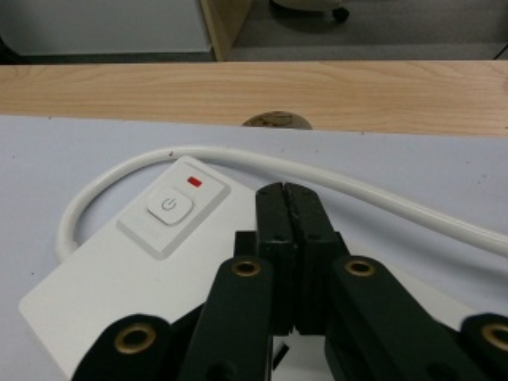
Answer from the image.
Input: If the arm reached for the image centre instead of the white power strip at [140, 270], which way would it need to shift to reach the white power strip, right or left?
Output: Left
Input: Which way should I slide the crop box to centre the white power strip, left or right?
Output: Left
